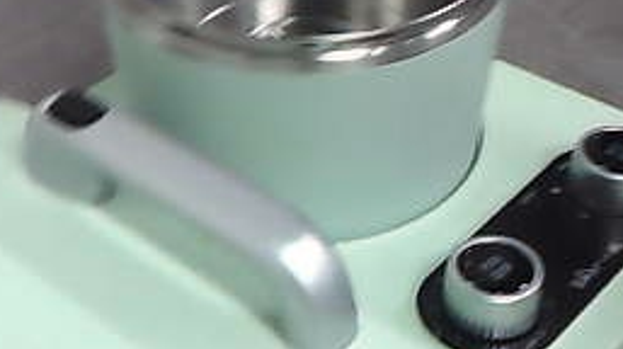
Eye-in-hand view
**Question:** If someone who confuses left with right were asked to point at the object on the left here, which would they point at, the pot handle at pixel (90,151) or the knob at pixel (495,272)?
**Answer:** the knob

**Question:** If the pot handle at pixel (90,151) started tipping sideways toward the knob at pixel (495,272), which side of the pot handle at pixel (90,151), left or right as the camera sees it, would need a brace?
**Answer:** right

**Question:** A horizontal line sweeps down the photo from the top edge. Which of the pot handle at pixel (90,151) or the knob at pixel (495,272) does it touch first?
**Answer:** the pot handle

